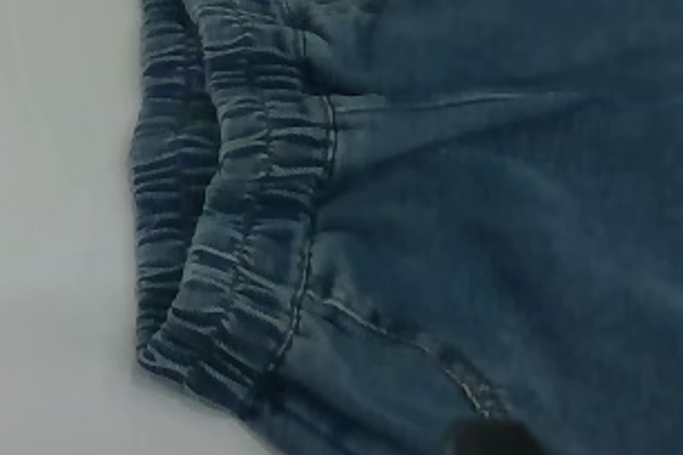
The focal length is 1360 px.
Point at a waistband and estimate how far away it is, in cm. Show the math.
Location: (233, 137)
Edge pixels: (130, 158), (326, 168)
Span in pixels = √((326 - 130)² + (168 - 158)²) = 196 px
Physical span ≈ 7.9 cm
Distance from the camera = focal length · physical span / span in pixels = 1360 · 7.9 / 196 = 54.8 cm
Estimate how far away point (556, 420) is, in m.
0.473
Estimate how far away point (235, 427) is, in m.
0.482
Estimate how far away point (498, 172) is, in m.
0.538
